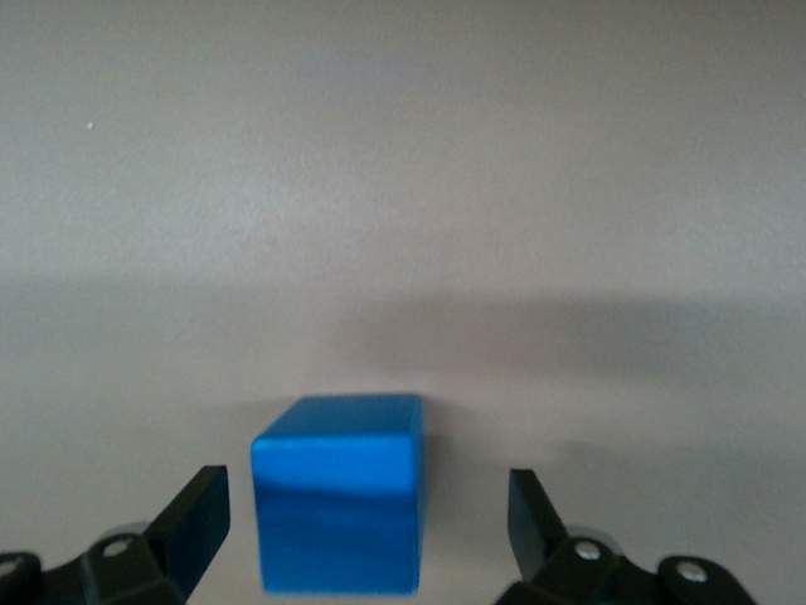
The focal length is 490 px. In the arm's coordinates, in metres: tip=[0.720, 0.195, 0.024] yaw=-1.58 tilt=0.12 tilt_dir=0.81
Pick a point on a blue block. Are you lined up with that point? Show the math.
Blue block: at (338, 493)
Going straight down, the gripper lands at: (374, 482)
Error right in the picture ≈ -0.007 m
Error up in the picture ≈ 0.006 m, ignoring height (the point only appears below the landing spot because of the viewpoint)
Picture right, in the arm's axes = (cos(yaw), sin(yaw)) = (cos(-1.58), sin(-1.58)) = (-0.009, -1.000)
Picture up, in the arm's axes = (-sin(yaw), cos(yaw)) = (1.000, -0.009)
Move = error right × picture right + error up × picture up = -0.007 × (-0.009, -1.000) + 0.006 × (1.000, -0.009) = (0.006, 0.007) m
New position = tip + move = (0.720, 0.195) + (0.006, 0.007) = (0.726, 0.202) m
Distance to move = √(0.006² + 0.007²) = 0.009 m
Lined up (within 0.02 m)? 0.009 < 0.02, so yes
